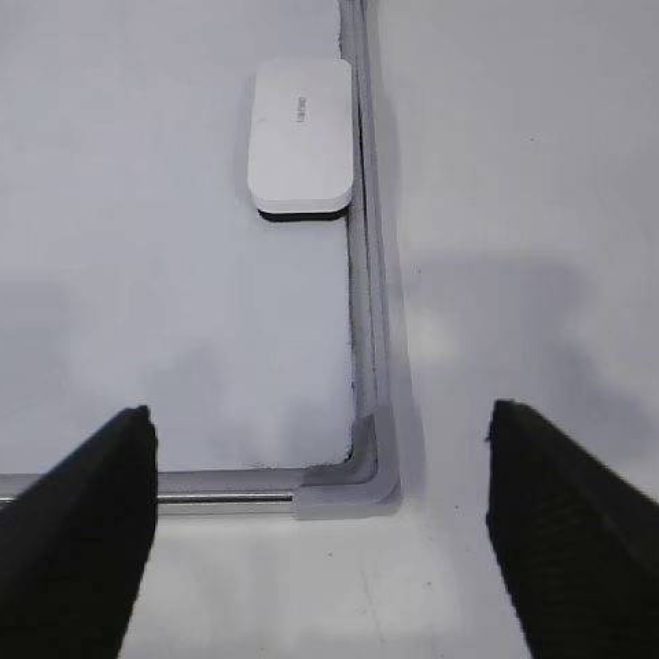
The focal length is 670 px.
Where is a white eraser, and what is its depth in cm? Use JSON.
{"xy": [299, 175], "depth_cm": 37.8}
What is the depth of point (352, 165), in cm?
38.1
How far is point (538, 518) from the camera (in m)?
0.10
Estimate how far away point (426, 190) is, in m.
0.41
